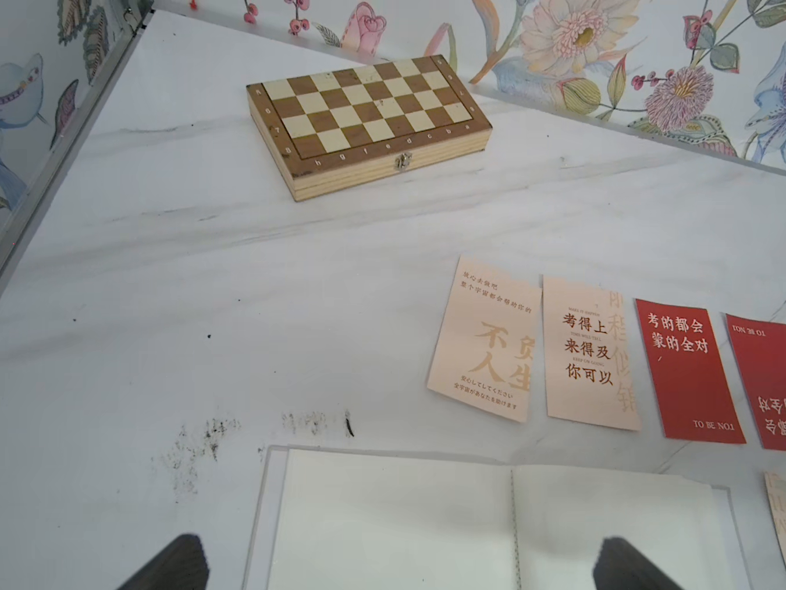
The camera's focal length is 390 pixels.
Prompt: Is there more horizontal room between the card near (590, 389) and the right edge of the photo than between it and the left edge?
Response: No.

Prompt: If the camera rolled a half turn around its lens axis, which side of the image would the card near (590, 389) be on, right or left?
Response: Left.

